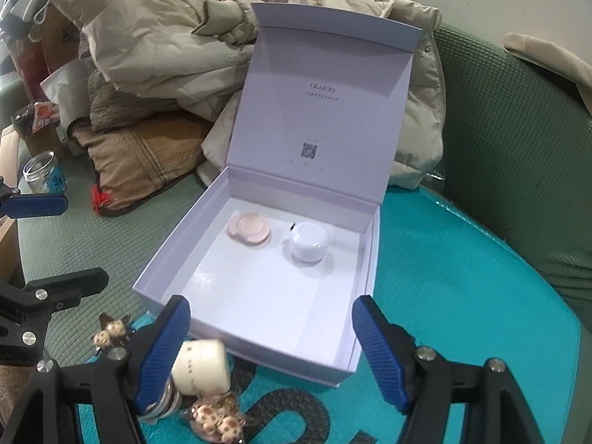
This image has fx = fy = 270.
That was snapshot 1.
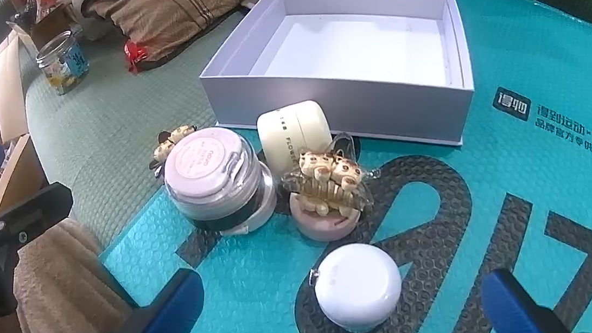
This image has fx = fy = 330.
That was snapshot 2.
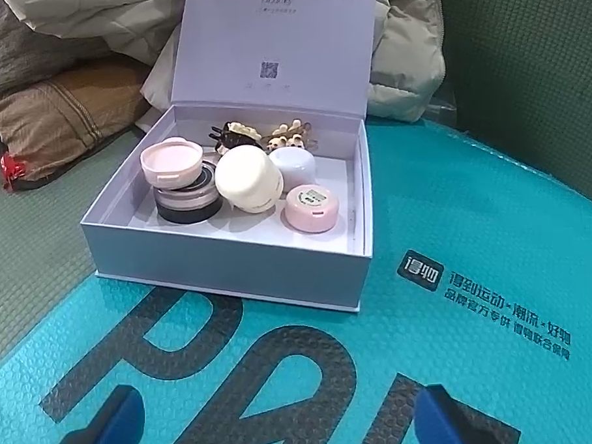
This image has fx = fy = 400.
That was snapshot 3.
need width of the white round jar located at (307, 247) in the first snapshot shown 1.8 inches.
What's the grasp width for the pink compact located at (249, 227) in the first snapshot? 2.3 inches.
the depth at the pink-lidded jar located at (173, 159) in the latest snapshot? 13.3 inches.
